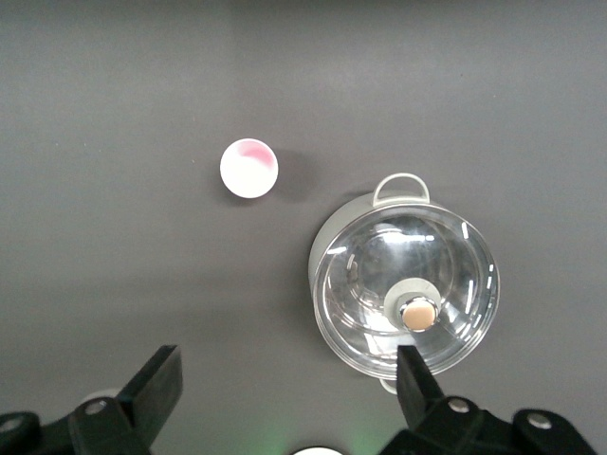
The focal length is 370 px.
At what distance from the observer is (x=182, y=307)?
1.994ft

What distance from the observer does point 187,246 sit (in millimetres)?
588

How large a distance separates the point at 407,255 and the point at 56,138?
1.840 feet

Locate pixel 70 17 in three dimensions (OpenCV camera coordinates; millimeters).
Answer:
(-335, -301, 517)

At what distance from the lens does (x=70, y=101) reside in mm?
540

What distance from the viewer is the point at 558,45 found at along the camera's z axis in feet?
1.748

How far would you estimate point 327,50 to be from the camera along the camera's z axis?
20.91 inches

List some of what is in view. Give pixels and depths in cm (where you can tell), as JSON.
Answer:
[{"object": "pink cup", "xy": [249, 169], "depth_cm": 53.3}, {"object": "glass lid", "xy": [403, 290]}]

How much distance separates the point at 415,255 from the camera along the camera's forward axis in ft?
1.824

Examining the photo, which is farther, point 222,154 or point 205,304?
point 205,304

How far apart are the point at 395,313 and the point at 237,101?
0.373m

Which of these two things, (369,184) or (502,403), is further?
(502,403)

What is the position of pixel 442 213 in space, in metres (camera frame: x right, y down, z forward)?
(0.172, -0.019, 0.461)

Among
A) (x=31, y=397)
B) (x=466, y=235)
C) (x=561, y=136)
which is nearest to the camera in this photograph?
(x=466, y=235)

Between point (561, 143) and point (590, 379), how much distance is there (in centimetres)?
42.3

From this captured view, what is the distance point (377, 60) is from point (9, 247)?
0.646 metres

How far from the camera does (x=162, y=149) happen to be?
557 mm

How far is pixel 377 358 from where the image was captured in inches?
19.57
